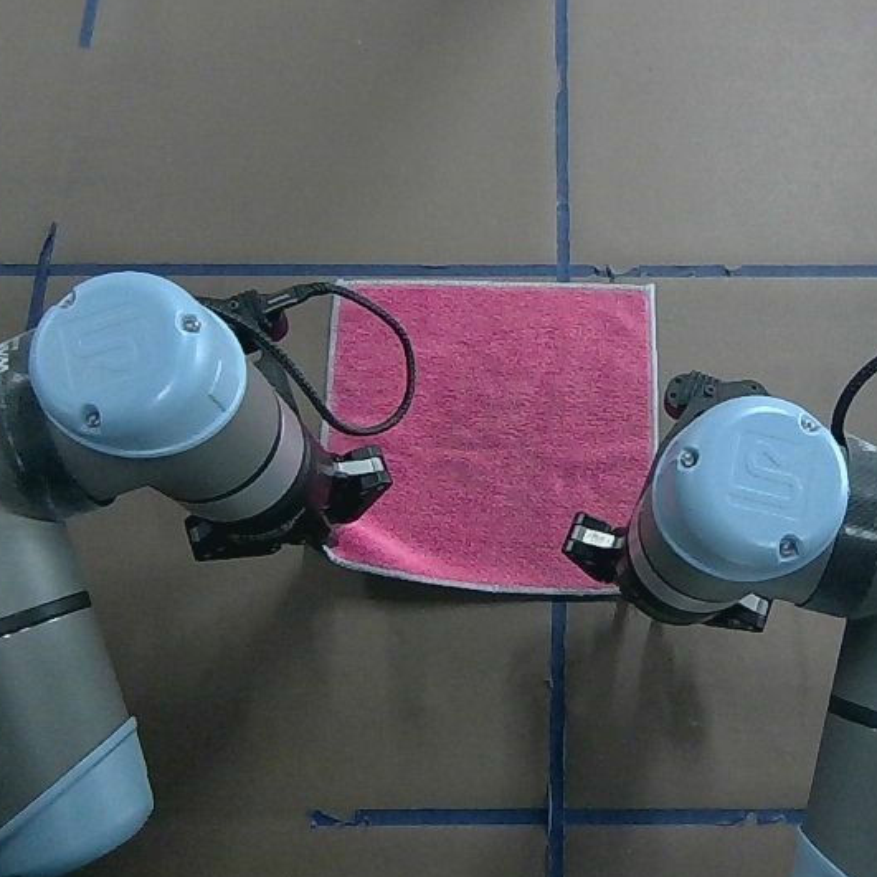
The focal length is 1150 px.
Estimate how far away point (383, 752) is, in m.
0.77
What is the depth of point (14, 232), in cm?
90.1
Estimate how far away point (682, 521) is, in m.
0.48
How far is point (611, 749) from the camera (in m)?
0.77
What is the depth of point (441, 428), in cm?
85.0
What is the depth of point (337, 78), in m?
0.96
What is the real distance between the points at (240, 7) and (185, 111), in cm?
11.1
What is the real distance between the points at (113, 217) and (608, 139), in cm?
39.6
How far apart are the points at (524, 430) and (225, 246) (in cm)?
28.2
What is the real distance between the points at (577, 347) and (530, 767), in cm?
30.4
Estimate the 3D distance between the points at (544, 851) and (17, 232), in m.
0.61
